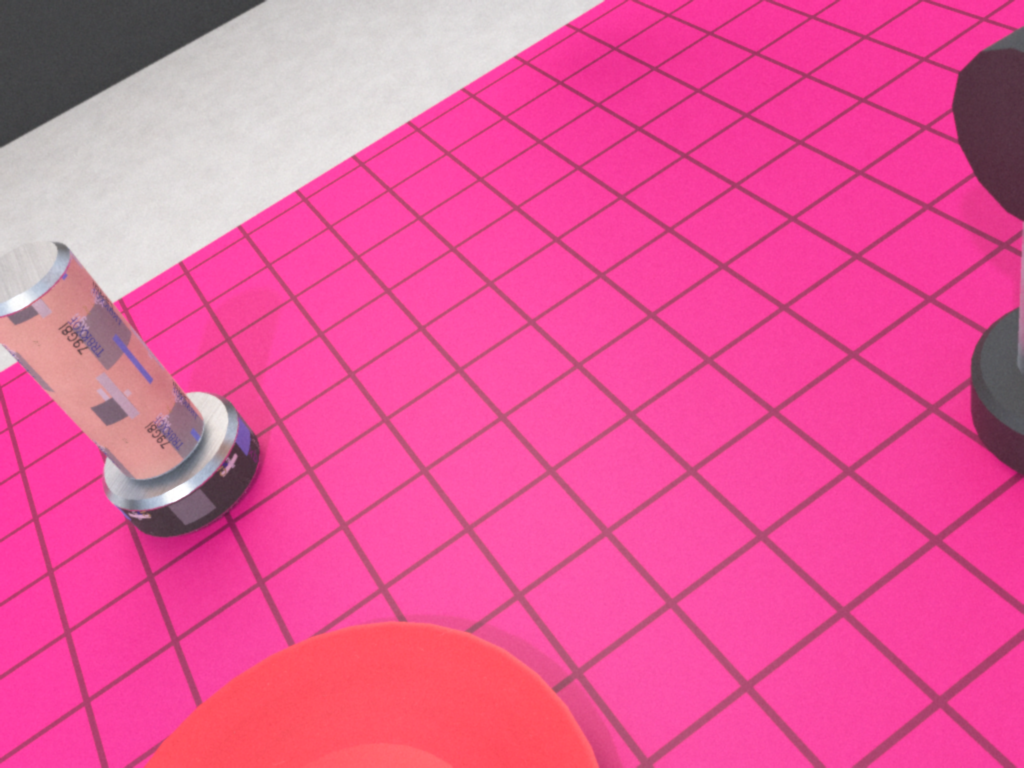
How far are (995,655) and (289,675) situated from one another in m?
0.299

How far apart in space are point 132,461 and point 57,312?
101 millimetres

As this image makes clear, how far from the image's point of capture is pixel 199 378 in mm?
680

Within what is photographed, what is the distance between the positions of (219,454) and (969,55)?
0.517 metres

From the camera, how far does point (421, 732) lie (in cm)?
45.0

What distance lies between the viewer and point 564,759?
16.08 inches

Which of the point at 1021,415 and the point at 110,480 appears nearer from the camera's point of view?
the point at 1021,415

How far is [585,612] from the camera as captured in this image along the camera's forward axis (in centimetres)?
47.2

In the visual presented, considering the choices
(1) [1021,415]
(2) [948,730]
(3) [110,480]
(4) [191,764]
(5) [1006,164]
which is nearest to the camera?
(5) [1006,164]

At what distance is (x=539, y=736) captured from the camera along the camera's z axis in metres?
0.420

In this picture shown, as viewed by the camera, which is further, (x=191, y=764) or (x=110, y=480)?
(x=110, y=480)

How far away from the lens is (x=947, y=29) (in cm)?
68.0

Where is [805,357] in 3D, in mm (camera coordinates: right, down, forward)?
(150, -14, 532)

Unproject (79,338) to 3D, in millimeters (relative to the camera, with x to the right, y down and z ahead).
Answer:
(-208, -22, 502)

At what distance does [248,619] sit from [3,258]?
21.5 centimetres

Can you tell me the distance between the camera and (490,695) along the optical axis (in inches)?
17.34

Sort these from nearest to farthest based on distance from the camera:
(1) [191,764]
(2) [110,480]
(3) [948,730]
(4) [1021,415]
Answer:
(3) [948,730], (4) [1021,415], (1) [191,764], (2) [110,480]

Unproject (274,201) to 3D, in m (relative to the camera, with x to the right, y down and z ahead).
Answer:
(-0.560, -0.430, 2.457)

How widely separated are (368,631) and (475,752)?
3.00 inches

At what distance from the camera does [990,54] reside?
0.334m

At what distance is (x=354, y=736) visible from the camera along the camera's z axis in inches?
18.11

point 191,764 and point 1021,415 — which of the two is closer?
point 1021,415

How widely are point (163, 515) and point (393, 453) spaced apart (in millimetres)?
129
